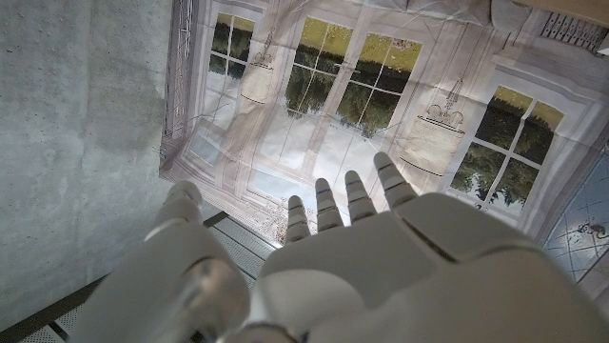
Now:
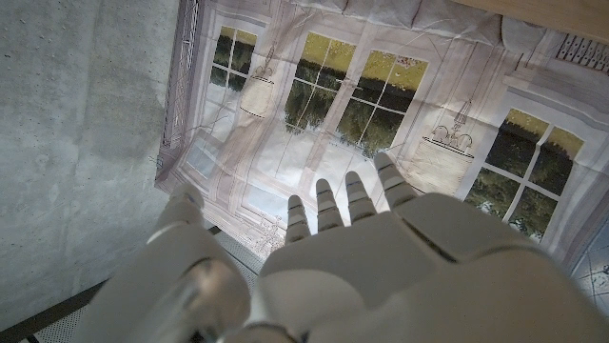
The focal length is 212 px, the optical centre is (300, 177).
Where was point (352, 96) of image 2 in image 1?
[350, 80]
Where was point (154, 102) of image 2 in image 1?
[153, 93]
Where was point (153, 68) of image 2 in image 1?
[150, 58]
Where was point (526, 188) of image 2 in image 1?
[511, 159]
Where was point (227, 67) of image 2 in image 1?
[226, 54]
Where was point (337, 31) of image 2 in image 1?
[334, 16]
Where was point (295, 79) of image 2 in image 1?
[294, 65]
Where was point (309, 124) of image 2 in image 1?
[310, 108]
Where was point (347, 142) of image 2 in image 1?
[347, 124]
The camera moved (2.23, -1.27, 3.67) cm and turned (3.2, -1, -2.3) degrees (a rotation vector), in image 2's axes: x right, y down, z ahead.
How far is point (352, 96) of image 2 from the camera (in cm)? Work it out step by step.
Match in image 1: (350, 80)
Lens distortion: small, but non-square pixels can throw off triangulation
Depth ≈ 58.4 cm
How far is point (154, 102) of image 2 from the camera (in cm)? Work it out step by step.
Match in image 1: (153, 93)
Lens distortion: small, but non-square pixels can throw off triangulation
Depth ≈ 97.4 cm
